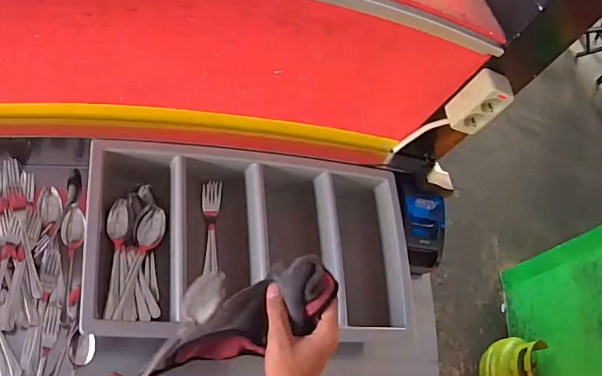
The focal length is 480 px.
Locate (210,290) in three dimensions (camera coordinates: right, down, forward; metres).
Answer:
(-0.092, 0.104, 0.471)

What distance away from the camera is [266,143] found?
29.78 inches

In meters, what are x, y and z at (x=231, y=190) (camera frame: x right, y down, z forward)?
(-0.110, 0.004, 0.755)

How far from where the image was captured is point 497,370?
174.3 cm

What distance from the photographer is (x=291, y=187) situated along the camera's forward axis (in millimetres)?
775

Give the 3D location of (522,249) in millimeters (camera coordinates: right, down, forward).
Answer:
(1202, 244, 2335)

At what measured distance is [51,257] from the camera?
61.0 cm

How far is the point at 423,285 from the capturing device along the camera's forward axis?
873 millimetres

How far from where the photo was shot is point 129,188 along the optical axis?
688mm

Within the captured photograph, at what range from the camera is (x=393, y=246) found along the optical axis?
0.777 metres

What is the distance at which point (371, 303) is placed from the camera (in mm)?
769

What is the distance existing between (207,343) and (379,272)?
0.389 m

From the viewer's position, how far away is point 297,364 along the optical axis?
0.449 m

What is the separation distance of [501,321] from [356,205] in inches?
63.17
